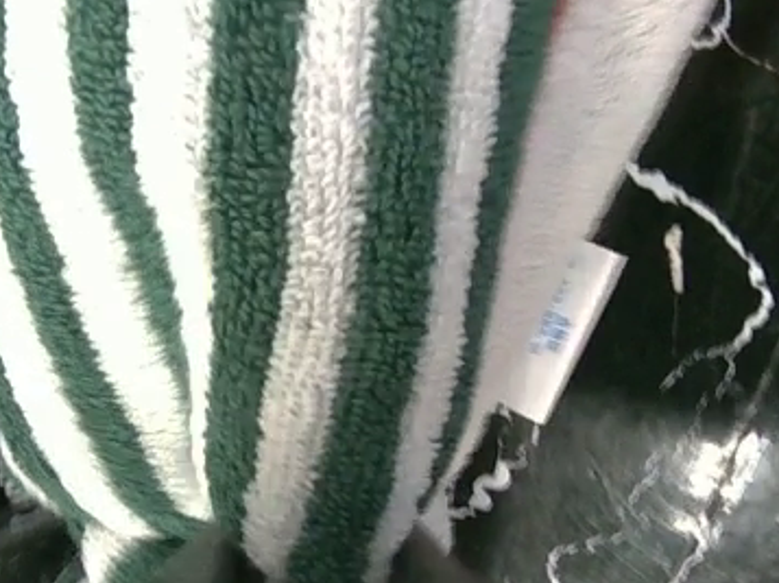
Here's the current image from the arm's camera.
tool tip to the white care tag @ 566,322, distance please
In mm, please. 63 mm
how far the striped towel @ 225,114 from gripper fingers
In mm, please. 79 mm
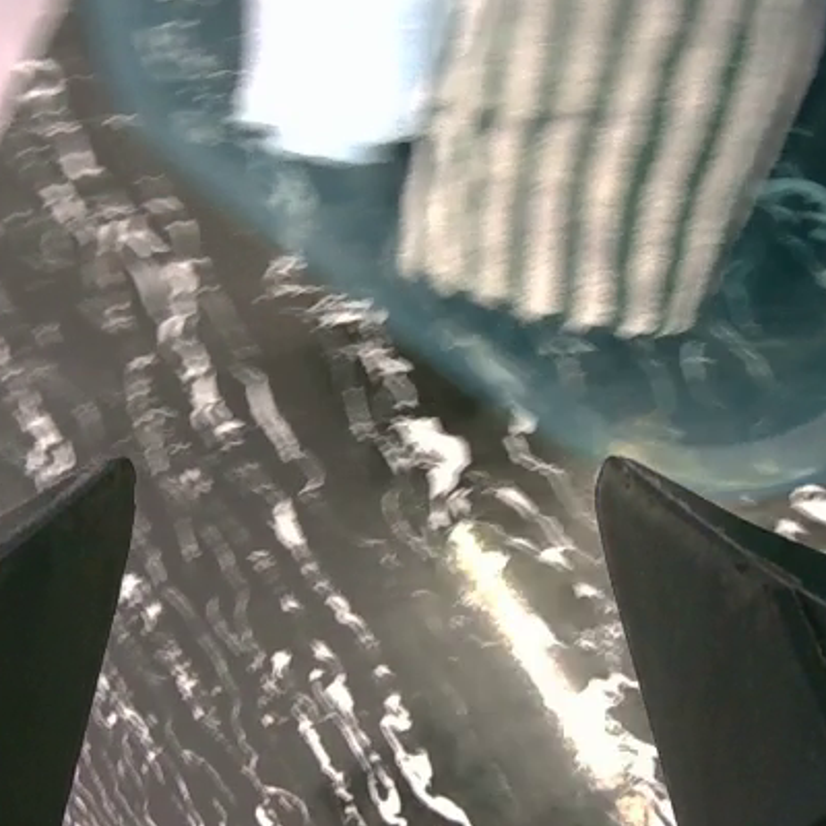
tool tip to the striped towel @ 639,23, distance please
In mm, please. 150 mm
